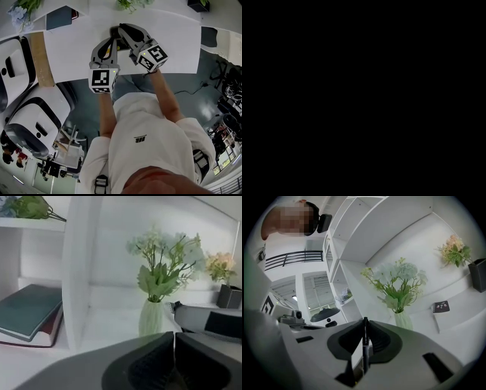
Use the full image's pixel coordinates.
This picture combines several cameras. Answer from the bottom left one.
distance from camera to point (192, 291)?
In camera coordinates, point (192, 291) has a depth of 51.3 centimeters.
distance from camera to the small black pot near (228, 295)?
In camera coordinates, the small black pot near (228, 295) has a depth of 42.9 centimeters.
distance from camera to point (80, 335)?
In camera coordinates, point (80, 335) has a depth of 33.0 centimeters.
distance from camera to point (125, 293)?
In camera coordinates, point (125, 293) has a depth of 48.8 centimeters.
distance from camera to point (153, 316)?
In camera coordinates, point (153, 316) has a depth of 27.0 centimeters.
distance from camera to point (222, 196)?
In camera coordinates, point (222, 196) has a depth of 26.4 centimeters.
